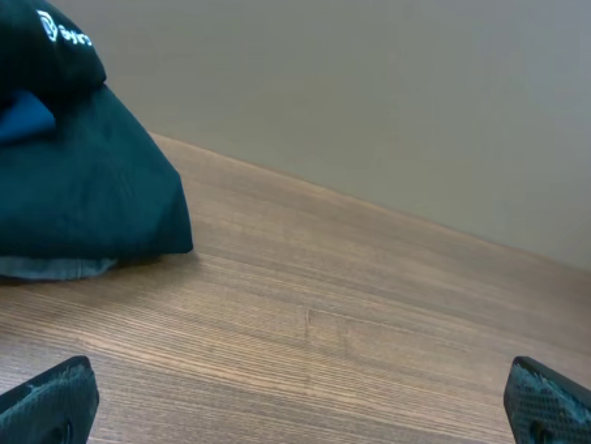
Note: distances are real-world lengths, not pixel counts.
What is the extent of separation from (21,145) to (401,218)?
488 mm

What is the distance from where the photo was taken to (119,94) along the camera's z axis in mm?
566

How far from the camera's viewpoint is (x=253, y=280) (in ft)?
1.29

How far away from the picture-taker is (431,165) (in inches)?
23.99

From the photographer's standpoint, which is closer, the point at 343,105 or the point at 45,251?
the point at 45,251

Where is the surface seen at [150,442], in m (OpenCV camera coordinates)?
(-0.083, 0.125, 0.240)

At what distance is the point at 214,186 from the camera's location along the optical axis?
0.52m

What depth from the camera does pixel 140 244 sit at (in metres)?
0.32

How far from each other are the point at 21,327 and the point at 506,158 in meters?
0.60

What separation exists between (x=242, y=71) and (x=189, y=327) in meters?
0.35

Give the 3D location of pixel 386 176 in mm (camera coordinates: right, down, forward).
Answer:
(134, -66, 621)

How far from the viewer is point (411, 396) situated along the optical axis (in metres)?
0.34

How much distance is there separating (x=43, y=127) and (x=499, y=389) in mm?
433

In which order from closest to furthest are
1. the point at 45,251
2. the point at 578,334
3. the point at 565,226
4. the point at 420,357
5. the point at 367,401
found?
the point at 45,251 → the point at 367,401 → the point at 420,357 → the point at 578,334 → the point at 565,226

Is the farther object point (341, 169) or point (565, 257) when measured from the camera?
point (565, 257)

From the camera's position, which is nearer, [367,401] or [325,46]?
[367,401]

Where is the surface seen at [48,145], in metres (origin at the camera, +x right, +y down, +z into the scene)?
(-0.173, -0.053, 0.300)

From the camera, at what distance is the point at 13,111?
0.29 metres

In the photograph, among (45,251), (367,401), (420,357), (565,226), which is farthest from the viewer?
(565,226)

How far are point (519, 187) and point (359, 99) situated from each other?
0.921 ft

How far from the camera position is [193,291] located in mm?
354

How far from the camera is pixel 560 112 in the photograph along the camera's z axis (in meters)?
0.56

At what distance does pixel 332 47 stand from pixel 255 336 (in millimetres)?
371
